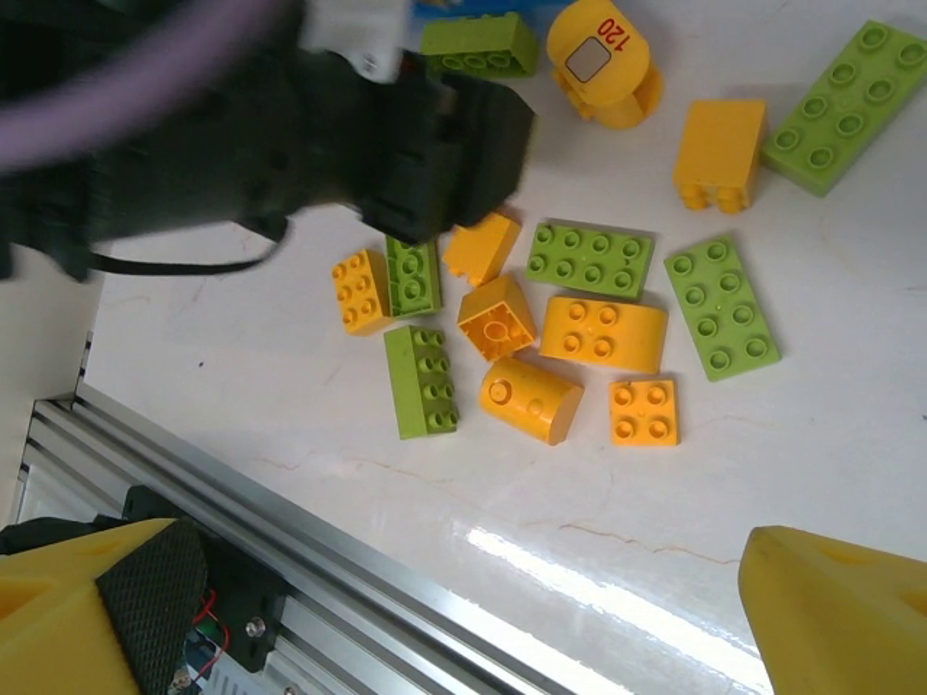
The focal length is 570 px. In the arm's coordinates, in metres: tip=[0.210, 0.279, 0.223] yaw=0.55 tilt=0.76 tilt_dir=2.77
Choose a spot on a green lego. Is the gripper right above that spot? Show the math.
Green lego: pixel (879, 68)
Where the gripper would land: (684, 461)
Offset right in the image ≈ 0.086 m
Offset up in the image ≈ 0.165 m
Image right, in the arm's axes = (cos(yaw), sin(yaw)) = (cos(0.55), sin(0.55)) = (0.853, 0.523)
Image up, in the arm's axes = (-sin(yaw), cos(yaw)) = (-0.523, 0.853)
Move = offset right × image right + offset up × image up = 0.086 × (0.853, 0.523) + 0.165 × (-0.523, 0.853) = (-0.013, 0.186) m
New position = tip + move = (0.210, 0.279) + (-0.013, 0.186) = (0.197, 0.465) m
Length of the move = √((-0.013)² + 0.186²) = 0.186 m
Lined up (within 0.02 m)? 0.186 ≥ 0.02, so no
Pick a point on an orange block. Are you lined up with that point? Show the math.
Orange block: pixel (645, 409)
Where the gripper would land: (684, 461)
Offset right in the image ≈ -0.016 m
Offset up in the image ≈ 0.025 m
Image right, in the arm's axes = (cos(yaw), sin(yaw)) = (cos(0.55), sin(0.55)) = (0.853, 0.523)
Image up, in the arm's axes = (-sin(yaw), cos(yaw)) = (-0.523, 0.853)
Move = offset right × image right + offset up × image up = -0.016 × (0.853, 0.523) + 0.025 × (-0.523, 0.853) = (-0.027, 0.013) m
New position = tip + move = (0.210, 0.279) + (-0.027, 0.013) = (0.183, 0.292) m
Length of the move = √((-0.027)² + 0.013²) = 0.030 m
Lined up (within 0.02 m)? 0.030 ≥ 0.02, so no
